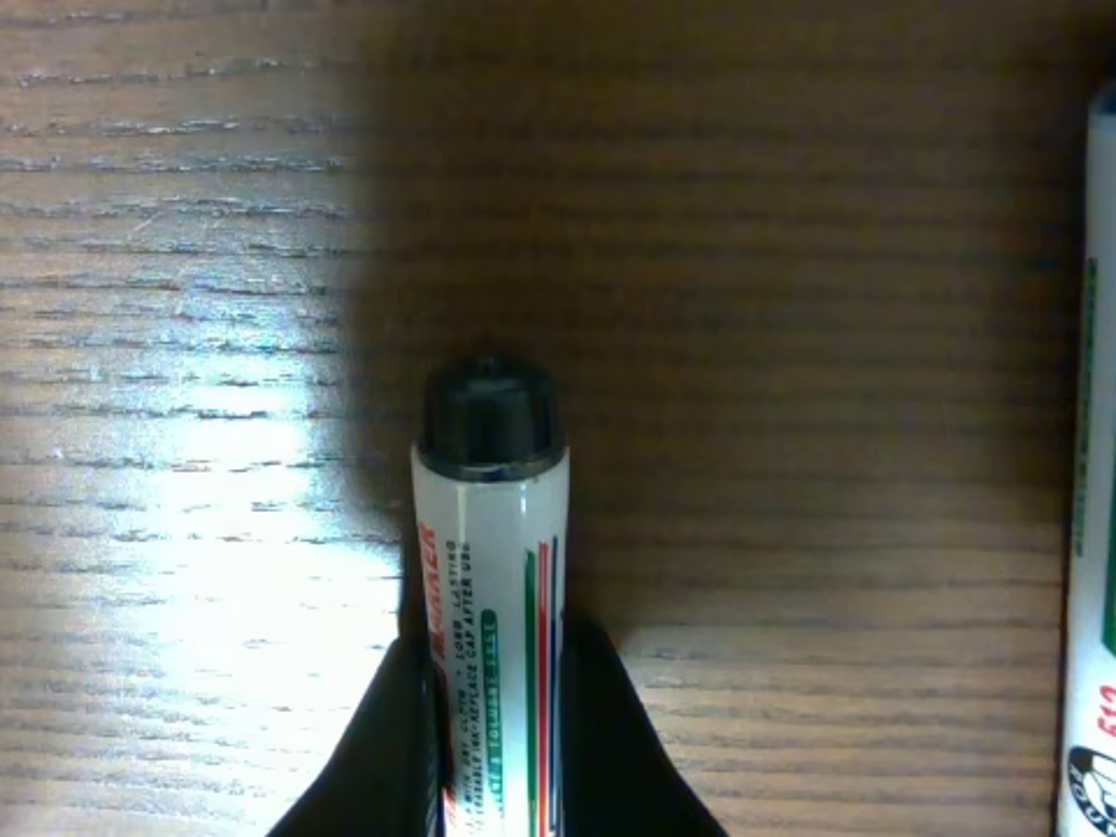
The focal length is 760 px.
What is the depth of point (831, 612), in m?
0.095
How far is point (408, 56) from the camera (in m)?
0.071
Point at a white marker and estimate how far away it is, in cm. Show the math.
Position in the image: (489, 456)
Endpoints: (426, 597), (563, 597)
Span in the image = 563 − 426 = 137 px
Real span ≈ 1.4 cm
Distance from the camera = focal length × real span ÷ span in the image = 760 × 1.4 ÷ 137 = 7.8 cm
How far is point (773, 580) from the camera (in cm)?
9.4
